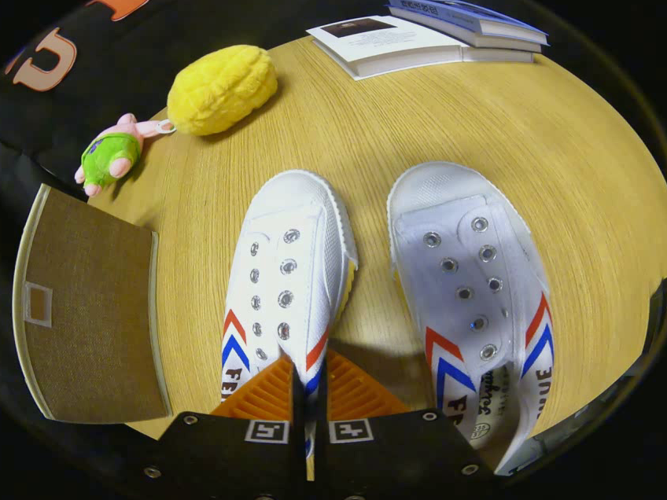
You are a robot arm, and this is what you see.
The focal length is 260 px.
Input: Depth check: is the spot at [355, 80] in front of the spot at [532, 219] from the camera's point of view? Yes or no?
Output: no
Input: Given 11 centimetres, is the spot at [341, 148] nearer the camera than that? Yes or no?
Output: no
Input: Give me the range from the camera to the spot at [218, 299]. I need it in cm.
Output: roughly 22.2 centimetres
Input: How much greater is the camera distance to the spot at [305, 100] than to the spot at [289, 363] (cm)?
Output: roughly 14.5 centimetres
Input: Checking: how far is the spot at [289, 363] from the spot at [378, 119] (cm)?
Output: roughly 24.6 centimetres
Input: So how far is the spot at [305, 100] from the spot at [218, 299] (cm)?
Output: roughly 27.7 centimetres
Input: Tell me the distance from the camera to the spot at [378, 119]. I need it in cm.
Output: roughly 22.1 centimetres
